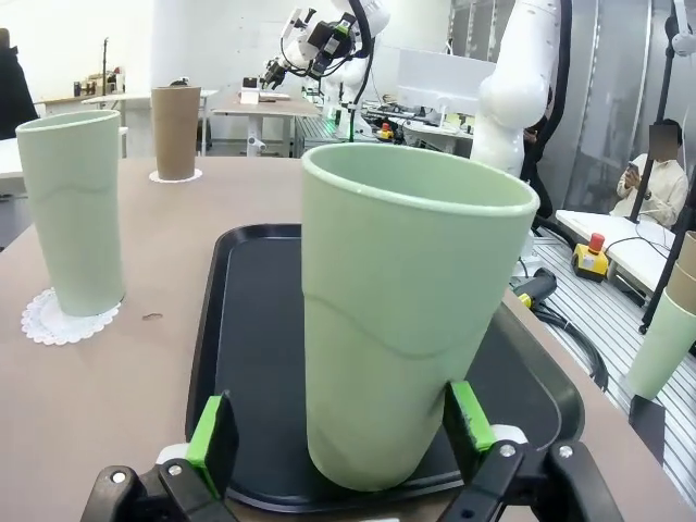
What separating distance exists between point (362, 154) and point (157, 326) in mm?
230

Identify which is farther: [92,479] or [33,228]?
[33,228]

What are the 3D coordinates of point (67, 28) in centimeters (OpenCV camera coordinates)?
(-249.9, -220.8, 248.3)

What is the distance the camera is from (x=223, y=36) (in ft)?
10.294

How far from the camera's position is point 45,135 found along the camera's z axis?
0.203m

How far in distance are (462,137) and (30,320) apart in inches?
81.53

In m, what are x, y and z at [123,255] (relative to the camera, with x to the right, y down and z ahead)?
(-0.244, -0.017, 0.397)

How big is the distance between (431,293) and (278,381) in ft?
0.563

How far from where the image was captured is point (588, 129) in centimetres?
249.3

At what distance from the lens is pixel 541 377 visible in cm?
28.4

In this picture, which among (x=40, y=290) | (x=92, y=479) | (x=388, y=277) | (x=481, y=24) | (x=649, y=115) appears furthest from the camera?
(x=481, y=24)

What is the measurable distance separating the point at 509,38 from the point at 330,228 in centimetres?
66.0

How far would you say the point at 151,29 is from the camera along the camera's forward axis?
9.224ft

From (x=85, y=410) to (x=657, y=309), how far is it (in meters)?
0.651

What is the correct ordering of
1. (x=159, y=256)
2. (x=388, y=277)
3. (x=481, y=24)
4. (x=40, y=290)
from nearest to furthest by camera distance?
1. (x=388, y=277)
2. (x=40, y=290)
3. (x=159, y=256)
4. (x=481, y=24)

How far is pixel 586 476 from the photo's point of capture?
0.259 ft

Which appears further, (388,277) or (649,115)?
(649,115)

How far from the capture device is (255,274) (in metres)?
0.388

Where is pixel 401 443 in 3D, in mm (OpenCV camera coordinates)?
(27, 78, 165)

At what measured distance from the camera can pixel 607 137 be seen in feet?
7.683

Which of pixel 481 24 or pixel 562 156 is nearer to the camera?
pixel 562 156

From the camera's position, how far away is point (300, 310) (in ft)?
1.124

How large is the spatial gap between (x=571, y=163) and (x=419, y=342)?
3.301 meters
